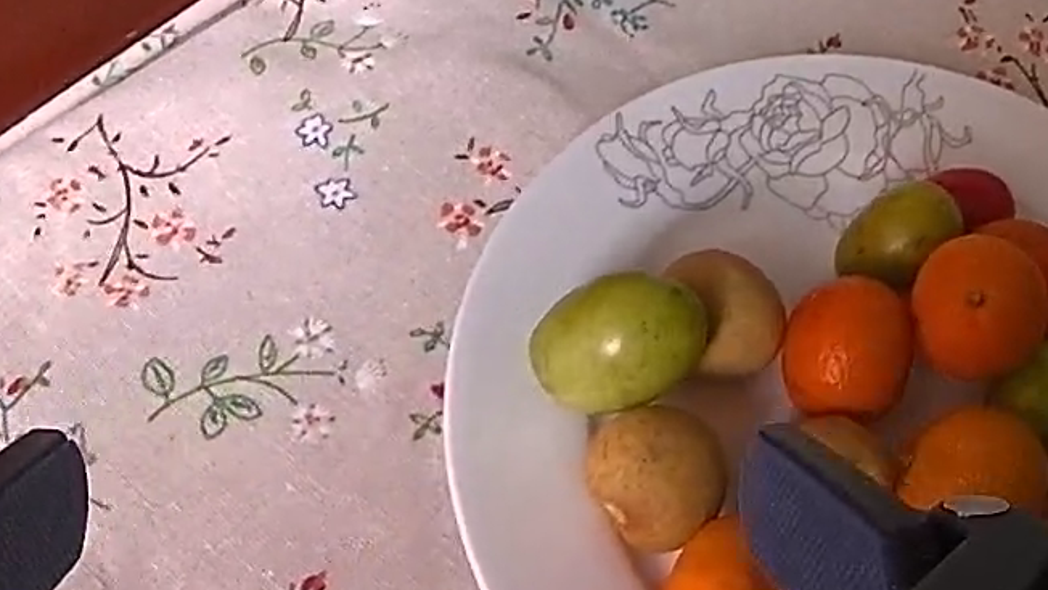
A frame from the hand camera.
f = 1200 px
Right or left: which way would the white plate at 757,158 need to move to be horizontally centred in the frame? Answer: left
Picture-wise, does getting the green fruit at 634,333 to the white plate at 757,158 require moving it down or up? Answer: up
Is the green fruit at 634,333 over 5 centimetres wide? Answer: no
